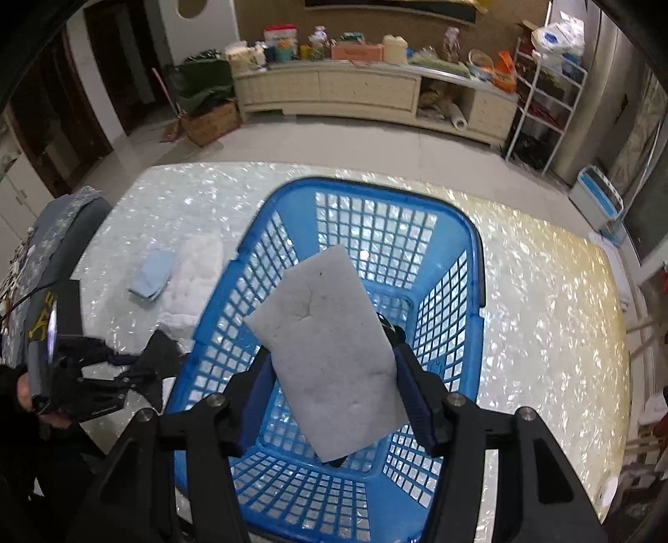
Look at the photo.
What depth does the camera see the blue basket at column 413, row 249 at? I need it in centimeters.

About 24.5 centimeters from the camera.

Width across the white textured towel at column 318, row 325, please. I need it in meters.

Just about 0.049 meters.

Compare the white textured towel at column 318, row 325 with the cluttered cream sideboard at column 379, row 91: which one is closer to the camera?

The white textured towel is in front.

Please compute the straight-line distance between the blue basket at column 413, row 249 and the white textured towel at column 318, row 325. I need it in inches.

They're about 6.8 inches apart.

